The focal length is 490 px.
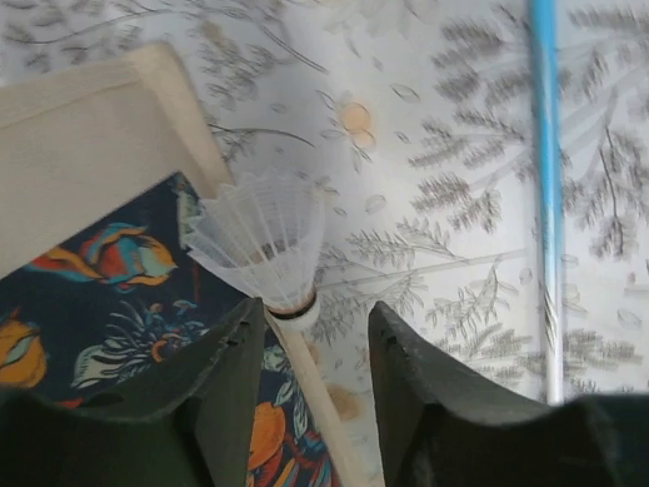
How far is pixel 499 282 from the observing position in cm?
21.0

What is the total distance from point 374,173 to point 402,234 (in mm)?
31

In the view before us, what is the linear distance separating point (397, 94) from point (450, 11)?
0.04 m

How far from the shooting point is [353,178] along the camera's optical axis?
216mm

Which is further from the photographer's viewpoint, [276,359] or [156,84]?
[276,359]

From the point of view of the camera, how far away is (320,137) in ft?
0.70

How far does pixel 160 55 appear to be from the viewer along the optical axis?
0.731ft

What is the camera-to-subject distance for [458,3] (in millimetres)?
165

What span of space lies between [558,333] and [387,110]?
117 mm

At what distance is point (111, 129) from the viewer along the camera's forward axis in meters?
0.20

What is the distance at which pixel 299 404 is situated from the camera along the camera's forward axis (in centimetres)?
26.6

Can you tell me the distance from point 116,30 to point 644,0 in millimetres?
215

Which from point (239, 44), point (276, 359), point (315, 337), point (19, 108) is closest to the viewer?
point (19, 108)

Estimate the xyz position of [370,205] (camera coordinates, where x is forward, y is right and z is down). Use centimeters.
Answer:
(21.9, 2.1, -1.7)

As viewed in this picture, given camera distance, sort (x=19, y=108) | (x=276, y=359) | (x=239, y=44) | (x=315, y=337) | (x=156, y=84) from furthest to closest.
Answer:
1. (x=315, y=337)
2. (x=276, y=359)
3. (x=156, y=84)
4. (x=239, y=44)
5. (x=19, y=108)

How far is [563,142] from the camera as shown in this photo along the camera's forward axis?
0.17 m

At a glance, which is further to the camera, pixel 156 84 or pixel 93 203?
pixel 156 84

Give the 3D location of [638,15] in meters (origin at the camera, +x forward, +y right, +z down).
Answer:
(0.146, 0.094, -0.068)

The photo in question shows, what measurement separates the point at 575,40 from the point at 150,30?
0.18 m

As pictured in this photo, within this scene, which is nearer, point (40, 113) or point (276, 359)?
point (40, 113)

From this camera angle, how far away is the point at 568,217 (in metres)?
0.18

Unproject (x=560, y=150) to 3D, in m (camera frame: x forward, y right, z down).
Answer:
(0.173, 0.084, -0.033)

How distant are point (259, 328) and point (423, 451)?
69 mm
